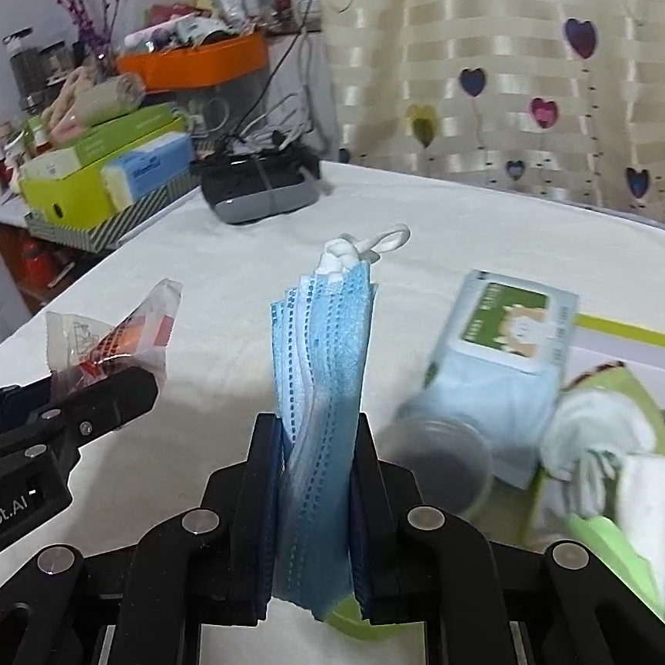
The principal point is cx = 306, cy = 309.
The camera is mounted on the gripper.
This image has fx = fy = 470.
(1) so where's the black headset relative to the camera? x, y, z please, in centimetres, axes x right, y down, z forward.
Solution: -5.6, -14.5, 56.0
